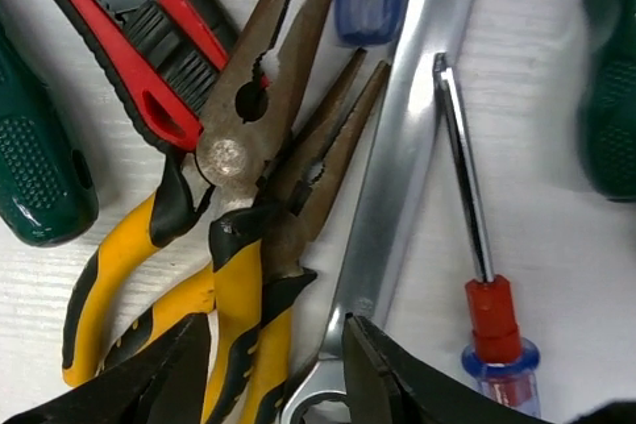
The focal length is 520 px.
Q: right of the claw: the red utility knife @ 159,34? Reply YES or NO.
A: NO.
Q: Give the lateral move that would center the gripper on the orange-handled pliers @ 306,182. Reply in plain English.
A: It comes to 9 mm right.
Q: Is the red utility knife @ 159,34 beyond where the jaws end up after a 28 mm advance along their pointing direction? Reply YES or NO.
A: YES.
